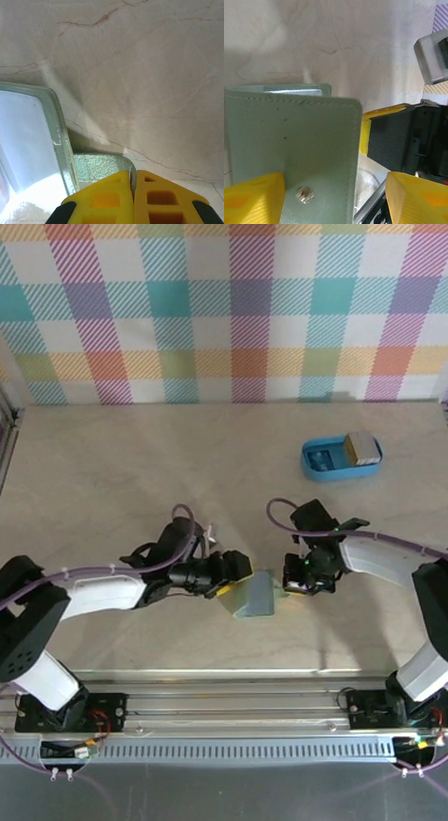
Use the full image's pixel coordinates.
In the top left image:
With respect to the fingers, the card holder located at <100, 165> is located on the left.
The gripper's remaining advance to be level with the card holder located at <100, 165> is 13 mm.
